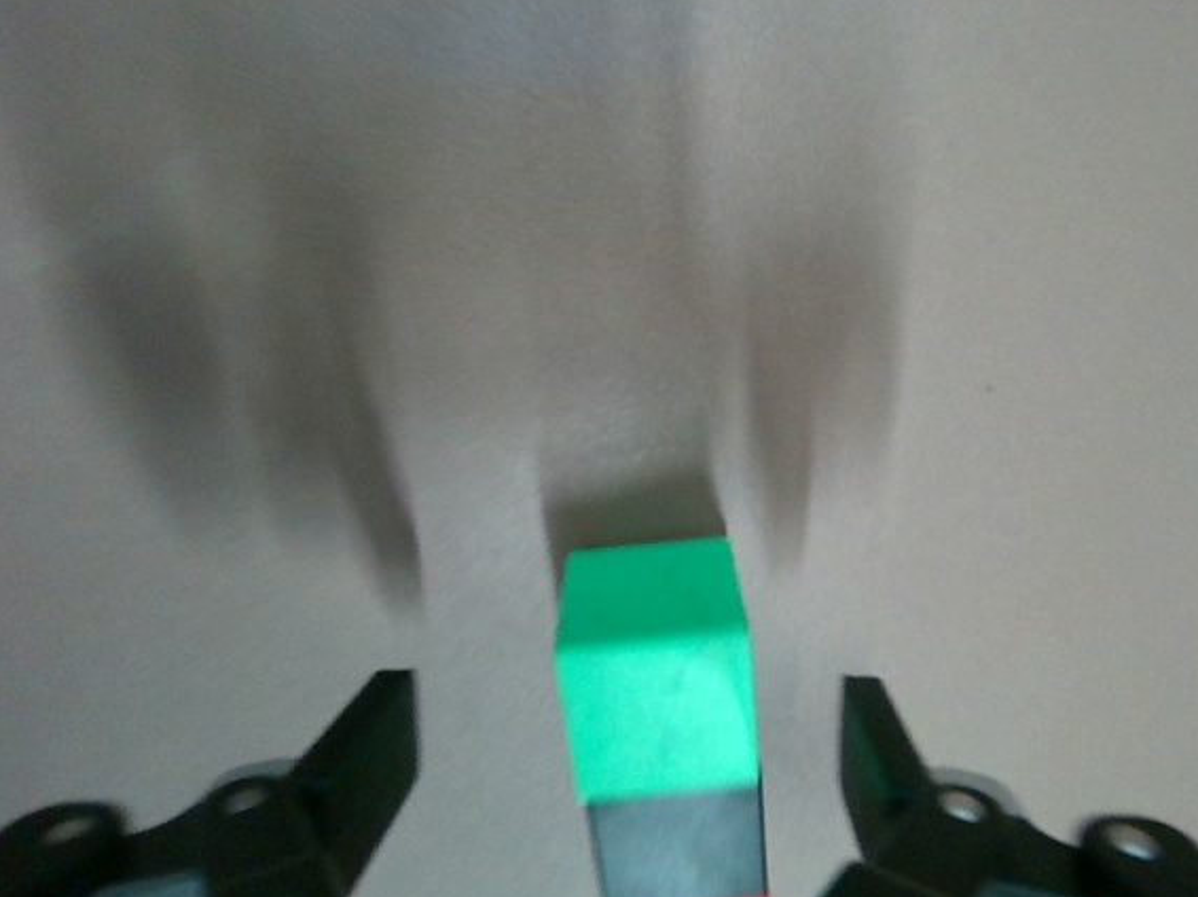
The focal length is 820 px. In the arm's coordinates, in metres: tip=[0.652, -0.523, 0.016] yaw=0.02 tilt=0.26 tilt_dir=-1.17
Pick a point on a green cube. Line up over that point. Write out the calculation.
Green cube: pixel (657, 671)
Where the gripper would land: (630, 735)
Error right in the picture ≈ 0.005 m
Error up in the picture ≈ 0.030 m
Picture right, in the arm's axes = (cos(yaw), sin(yaw)) = (cos(0.02), sin(0.02)) = (1.000, 0.020)
Picture up, in the arm's axes = (-sin(yaw), cos(yaw)) = (-0.020, 1.000)
Move = error right · picture right + error up · picture up = 0.005 · (1.000, 0.020) + 0.030 · (-0.020, 1.000) = (0.004, 0.030) m
Goal = tip + move = (0.652, -0.523) + (0.004, 0.030) = (0.656, -0.493) m
Length of the move = √(0.004² + 0.030²) = 0.030 m
Lined up already (within 0.02 m)? 0.030 ≥ 0.02, so no
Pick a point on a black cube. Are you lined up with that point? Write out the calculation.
Black cube: pixel (676, 847)
Where the gripper would land: (630, 735)
Error right in the picture ≈ 0.007 m
Error up in the picture ≈ -0.008 m
Picture right, in the arm's axes = (cos(yaw), sin(yaw)) = (cos(0.02), sin(0.02)) = (1.000, 0.020)
Picture up, in the arm's axes = (-sin(yaw), cos(yaw)) = (-0.020, 1.000)
Move = error right · picture right + error up · picture up = 0.007 · (1.000, 0.020) + (-0.008) · (-0.020, 1.000) = (0.007, -0.008) m
Goal = tip + move = (0.652, -0.523) + (0.007, -0.008) = (0.659, -0.531) m
Length of the move = √(0.007² + (-0.008)²) = 0.011 m
Lined up (within 0.02 m)? 0.011 < 0.02, so yes
